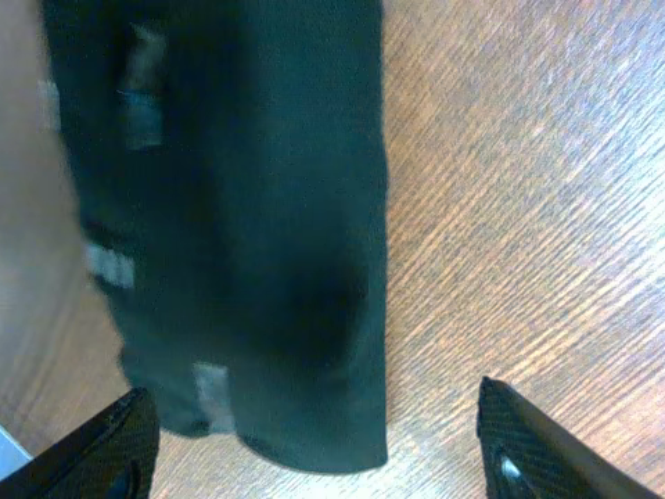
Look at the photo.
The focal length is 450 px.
**Question:** Between point (237, 471) and point (342, 216), what's the distance? I need it in millimeters.
**Answer:** around 160 millimeters

**Question:** Can you tell how much farther the camera is from point (374, 431) than from point (342, 216)? I need it in millimeters.
**Answer:** around 29 millimeters

**Question:** Estimate the distance from the camera to point (237, 471). I need it in millimeters.
**Answer:** around 241 millimeters

**Question:** Who is nearer to the camera, point (315, 155) or point (21, 264)?
**Answer:** point (315, 155)

**Question:** Say which is more distant from the camera: point (524, 28) or point (409, 272).
**Answer:** point (409, 272)

